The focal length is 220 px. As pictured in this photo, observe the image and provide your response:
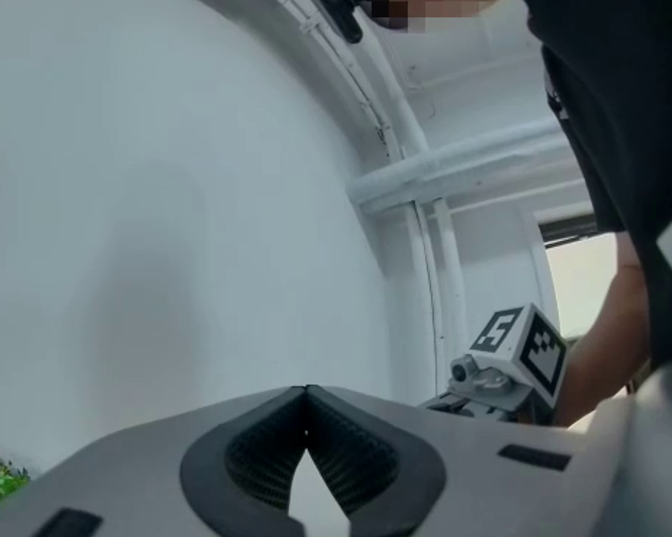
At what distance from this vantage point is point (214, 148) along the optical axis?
1.748 feet

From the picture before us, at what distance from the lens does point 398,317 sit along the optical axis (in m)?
1.49

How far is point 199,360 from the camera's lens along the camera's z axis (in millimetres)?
386

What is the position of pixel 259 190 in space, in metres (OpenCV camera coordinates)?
(-0.243, -0.256, 0.666)

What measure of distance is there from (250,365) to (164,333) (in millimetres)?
234

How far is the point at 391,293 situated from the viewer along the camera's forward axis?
154.2cm

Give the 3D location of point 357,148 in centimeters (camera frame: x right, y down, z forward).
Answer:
(19.7, -100.2, 174.3)

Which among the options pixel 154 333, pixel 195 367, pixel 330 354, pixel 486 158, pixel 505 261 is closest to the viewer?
pixel 154 333

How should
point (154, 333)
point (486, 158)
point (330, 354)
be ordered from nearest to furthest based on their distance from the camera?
1. point (154, 333)
2. point (330, 354)
3. point (486, 158)

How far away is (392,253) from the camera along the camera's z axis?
63.13 inches

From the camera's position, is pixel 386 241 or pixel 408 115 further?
pixel 386 241

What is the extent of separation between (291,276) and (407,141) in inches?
55.67

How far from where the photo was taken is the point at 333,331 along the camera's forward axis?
86.9 centimetres

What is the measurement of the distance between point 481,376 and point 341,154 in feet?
4.93

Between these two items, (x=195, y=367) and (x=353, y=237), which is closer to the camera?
(x=195, y=367)

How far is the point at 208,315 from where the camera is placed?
432 mm

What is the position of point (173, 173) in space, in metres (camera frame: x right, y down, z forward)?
(-0.373, -0.234, 0.415)

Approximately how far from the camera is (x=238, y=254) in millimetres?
548

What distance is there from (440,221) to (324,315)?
970mm

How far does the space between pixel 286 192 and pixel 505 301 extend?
1372 millimetres

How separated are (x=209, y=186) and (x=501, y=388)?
0.67 metres

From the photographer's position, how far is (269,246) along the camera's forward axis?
65.6cm

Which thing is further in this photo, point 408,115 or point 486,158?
point 408,115
